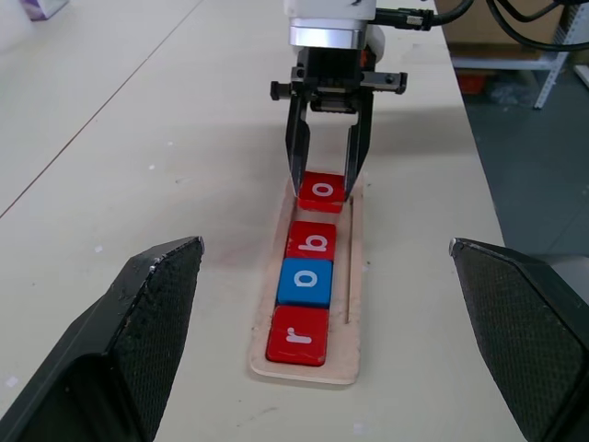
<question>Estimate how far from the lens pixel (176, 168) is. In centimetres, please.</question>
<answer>Pixel (176, 168) sits about 29.9 centimetres away.</answer>
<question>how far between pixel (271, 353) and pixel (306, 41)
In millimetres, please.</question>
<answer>Just about 171 millimetres.</answer>
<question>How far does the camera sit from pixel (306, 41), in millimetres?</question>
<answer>Pixel (306, 41) sits about 200 millimetres away.</answer>
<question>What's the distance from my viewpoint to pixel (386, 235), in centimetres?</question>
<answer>It's 24.7 centimetres away.</answer>
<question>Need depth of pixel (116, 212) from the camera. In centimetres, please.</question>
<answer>About 26.5 centimetres.</answer>
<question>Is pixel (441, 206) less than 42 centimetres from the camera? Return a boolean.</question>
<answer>true</answer>
